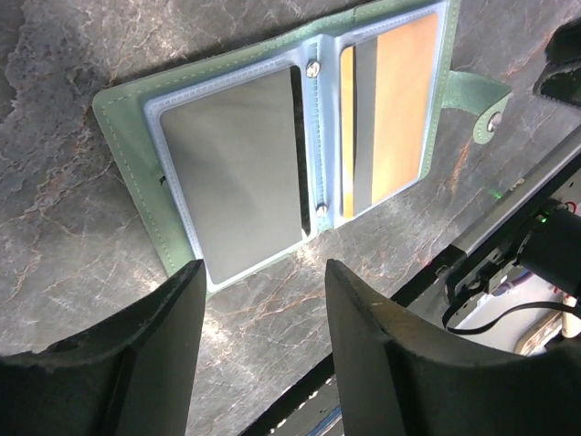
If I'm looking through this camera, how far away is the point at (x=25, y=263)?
13.1 cm
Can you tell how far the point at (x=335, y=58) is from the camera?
14.8 cm
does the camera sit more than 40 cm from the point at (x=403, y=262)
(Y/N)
N
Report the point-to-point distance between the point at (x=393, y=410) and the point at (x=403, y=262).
22.5 cm
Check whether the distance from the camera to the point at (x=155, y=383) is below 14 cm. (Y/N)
Y
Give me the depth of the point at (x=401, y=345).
7.2 cm
